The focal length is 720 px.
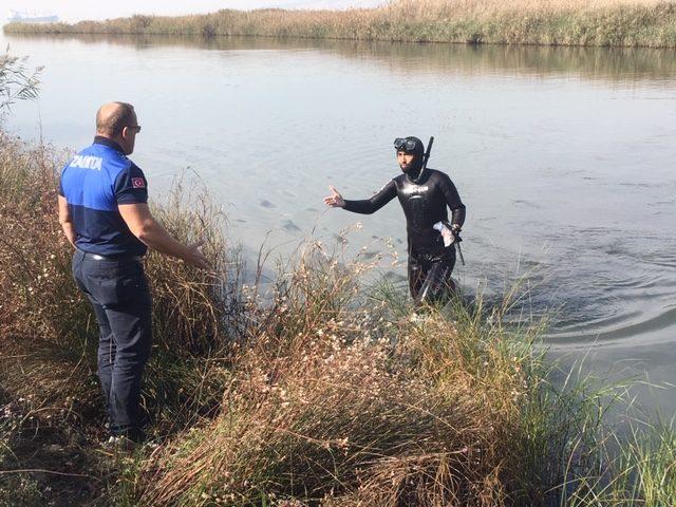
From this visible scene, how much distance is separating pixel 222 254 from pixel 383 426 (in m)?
2.59

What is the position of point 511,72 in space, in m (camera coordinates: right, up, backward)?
(6.05, 6.30, -25.06)

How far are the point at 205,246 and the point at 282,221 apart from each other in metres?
4.50

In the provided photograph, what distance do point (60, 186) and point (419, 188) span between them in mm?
3089

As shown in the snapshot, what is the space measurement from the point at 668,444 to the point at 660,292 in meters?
4.57

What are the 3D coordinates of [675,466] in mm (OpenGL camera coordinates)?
(1534, -967, -3273)

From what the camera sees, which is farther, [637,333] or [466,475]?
[637,333]

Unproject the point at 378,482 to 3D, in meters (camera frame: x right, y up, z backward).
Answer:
(0.18, -1.01, -3.18)

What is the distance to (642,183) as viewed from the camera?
11.9 meters

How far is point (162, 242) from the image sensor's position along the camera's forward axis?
11.7ft

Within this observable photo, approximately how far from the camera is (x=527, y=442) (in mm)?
3607

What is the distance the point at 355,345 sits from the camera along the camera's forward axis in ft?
11.8

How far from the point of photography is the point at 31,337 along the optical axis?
4.37 m

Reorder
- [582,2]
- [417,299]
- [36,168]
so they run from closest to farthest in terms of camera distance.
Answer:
[417,299] < [36,168] < [582,2]

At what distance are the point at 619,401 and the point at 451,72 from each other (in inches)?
851

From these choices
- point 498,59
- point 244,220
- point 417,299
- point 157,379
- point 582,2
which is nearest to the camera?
point 157,379

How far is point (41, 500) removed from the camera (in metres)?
3.22

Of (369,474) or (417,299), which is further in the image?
(417,299)

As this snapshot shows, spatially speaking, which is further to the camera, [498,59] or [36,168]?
[498,59]

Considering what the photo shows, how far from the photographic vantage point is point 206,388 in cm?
424

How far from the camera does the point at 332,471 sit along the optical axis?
3270 mm

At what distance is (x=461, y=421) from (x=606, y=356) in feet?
10.4

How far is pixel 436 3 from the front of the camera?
1689 inches
